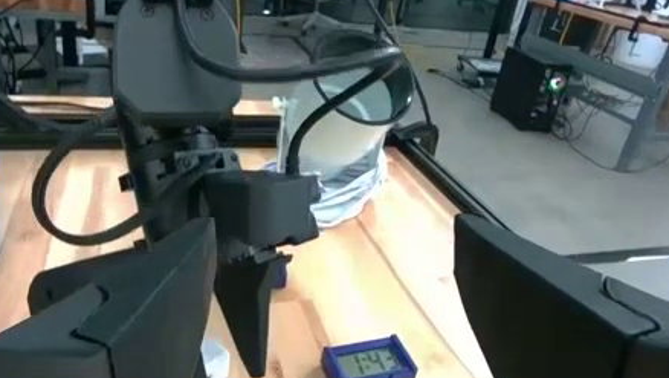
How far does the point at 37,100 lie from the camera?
2.181 ft

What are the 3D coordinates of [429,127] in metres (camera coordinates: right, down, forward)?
(0.143, -0.094, 0.765)

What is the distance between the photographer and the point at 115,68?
0.208 meters

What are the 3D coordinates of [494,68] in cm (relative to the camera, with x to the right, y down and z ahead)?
(131.2, -100.2, 416.7)

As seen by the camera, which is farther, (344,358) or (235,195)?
(344,358)

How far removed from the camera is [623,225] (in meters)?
2.548

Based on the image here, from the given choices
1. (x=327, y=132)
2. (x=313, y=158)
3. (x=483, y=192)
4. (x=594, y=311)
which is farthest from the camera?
(x=483, y=192)

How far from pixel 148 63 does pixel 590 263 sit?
2.338 metres

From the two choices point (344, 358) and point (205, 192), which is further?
point (344, 358)

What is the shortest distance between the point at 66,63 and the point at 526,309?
9.981ft

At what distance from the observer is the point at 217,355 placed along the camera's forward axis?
336 millimetres

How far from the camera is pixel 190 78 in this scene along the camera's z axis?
0.221 meters

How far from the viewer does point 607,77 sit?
318.3 centimetres

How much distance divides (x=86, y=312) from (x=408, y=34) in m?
5.187

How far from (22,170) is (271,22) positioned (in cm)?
404.1

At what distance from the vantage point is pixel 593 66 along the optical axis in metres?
3.258

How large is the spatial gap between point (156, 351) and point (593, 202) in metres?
2.979

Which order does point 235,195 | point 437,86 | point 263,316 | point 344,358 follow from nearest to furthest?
point 235,195 < point 263,316 < point 344,358 < point 437,86

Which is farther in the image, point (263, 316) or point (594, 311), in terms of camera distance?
point (263, 316)

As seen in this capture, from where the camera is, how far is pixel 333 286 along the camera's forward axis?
17.96 inches

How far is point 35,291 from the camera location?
237 millimetres

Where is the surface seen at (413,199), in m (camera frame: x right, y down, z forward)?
(0.095, 0.012, 0.622)

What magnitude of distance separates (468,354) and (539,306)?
1.182 ft
